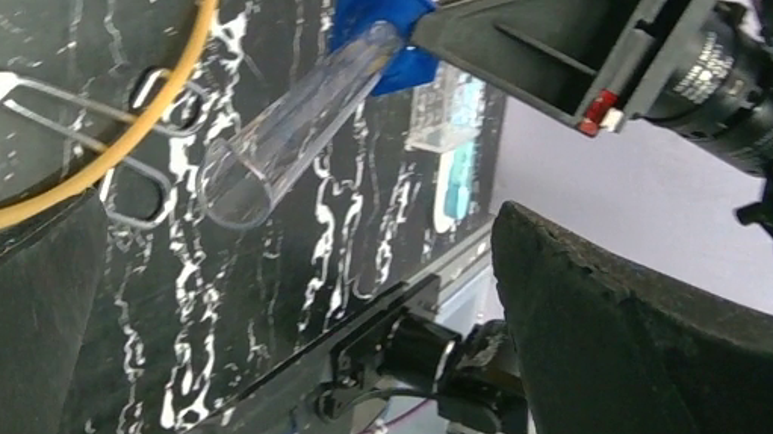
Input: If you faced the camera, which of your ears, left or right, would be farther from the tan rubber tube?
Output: left
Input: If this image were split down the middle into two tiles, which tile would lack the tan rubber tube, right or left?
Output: right
